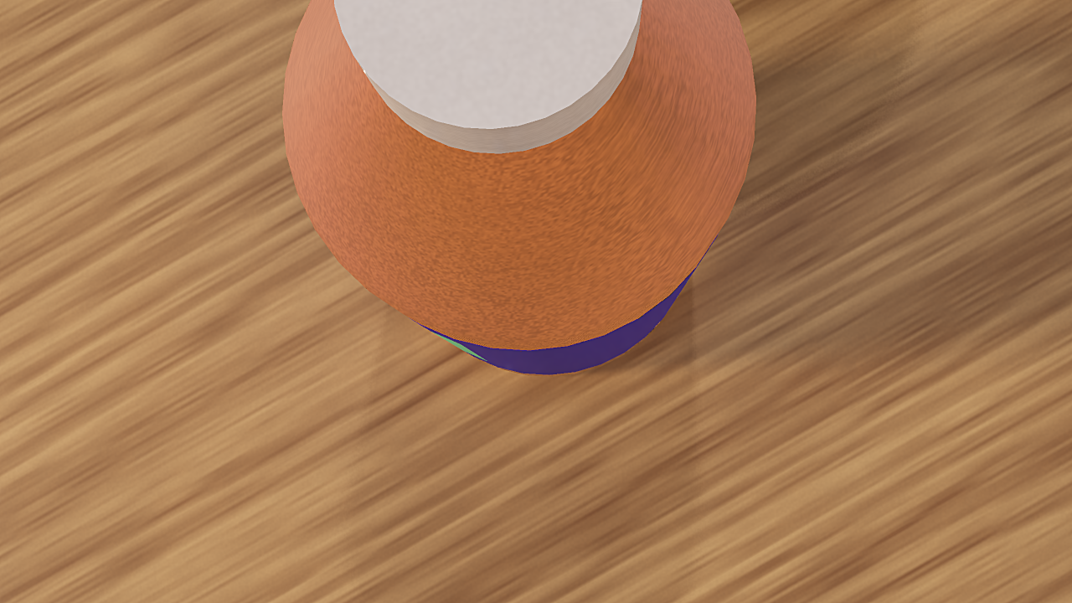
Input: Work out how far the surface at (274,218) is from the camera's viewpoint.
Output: 34.2 cm.
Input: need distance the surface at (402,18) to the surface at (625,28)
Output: 2.1 cm.
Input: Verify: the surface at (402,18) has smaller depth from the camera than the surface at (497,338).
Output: Yes.
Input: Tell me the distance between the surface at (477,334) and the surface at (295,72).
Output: 4.2 cm.
